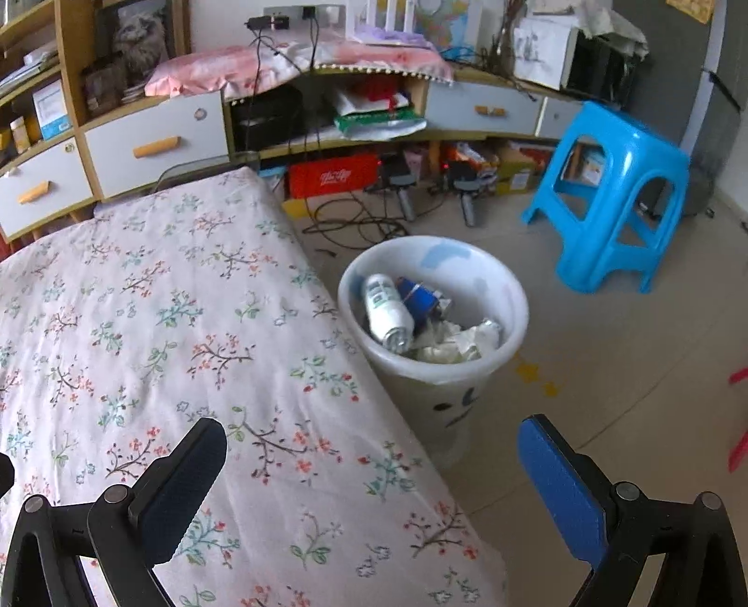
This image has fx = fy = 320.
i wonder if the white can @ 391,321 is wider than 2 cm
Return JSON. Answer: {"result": true}
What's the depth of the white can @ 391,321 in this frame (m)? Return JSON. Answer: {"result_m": 0.300}
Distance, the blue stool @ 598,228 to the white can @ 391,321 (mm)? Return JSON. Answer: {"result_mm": 658}
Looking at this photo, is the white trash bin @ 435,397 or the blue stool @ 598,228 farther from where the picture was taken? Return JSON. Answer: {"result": "blue stool"}
